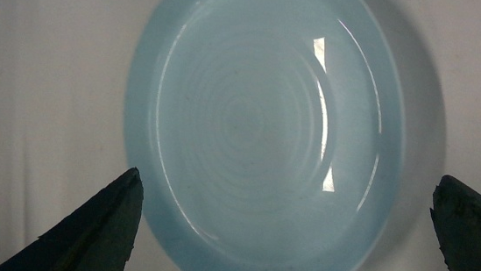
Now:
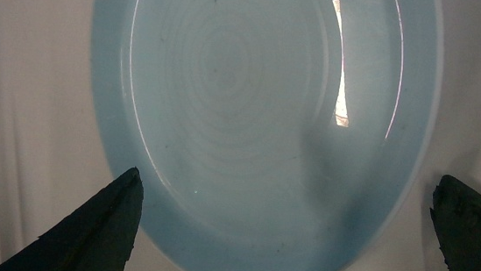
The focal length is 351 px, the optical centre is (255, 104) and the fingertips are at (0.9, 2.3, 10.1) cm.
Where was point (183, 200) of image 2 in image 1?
[204, 232]
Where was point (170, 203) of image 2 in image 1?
[192, 234]
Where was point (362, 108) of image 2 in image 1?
[352, 162]
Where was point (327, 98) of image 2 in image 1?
[326, 155]
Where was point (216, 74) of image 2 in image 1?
[236, 130]
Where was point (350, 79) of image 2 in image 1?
[342, 141]
